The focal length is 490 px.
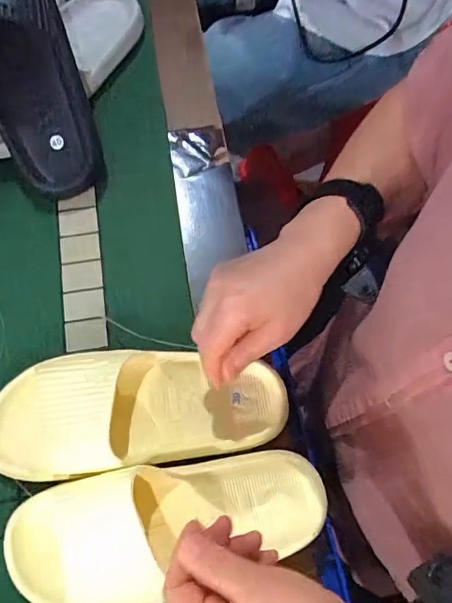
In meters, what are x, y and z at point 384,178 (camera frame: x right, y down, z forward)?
(0.129, -0.099, 0.405)

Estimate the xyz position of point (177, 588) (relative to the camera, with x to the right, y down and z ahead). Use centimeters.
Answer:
(-2.8, 16.8, 27.5)

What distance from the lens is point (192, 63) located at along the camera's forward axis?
662 mm

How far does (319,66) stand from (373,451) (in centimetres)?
50.4

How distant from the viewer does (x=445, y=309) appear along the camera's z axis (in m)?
0.292

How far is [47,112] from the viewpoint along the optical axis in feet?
1.668

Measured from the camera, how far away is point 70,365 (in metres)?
0.414

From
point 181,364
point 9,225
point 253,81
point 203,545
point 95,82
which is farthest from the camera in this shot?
point 253,81

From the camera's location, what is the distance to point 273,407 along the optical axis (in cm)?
41.7

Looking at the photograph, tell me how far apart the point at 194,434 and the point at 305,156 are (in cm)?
86.3

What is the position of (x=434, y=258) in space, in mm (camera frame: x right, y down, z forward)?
(129, -26, 306)

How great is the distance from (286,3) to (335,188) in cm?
41.3

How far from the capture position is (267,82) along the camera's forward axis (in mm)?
641

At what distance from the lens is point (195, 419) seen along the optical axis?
16.20 inches

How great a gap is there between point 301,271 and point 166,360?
0.502 ft

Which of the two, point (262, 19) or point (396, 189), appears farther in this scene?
point (262, 19)

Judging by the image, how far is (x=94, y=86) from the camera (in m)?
0.563

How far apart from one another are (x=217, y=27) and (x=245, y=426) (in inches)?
20.77

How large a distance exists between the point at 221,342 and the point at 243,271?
0.054 metres

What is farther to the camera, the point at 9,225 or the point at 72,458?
the point at 9,225

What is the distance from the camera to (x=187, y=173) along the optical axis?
1.796 feet

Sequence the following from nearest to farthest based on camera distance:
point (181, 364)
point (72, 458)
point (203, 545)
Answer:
point (203, 545)
point (72, 458)
point (181, 364)
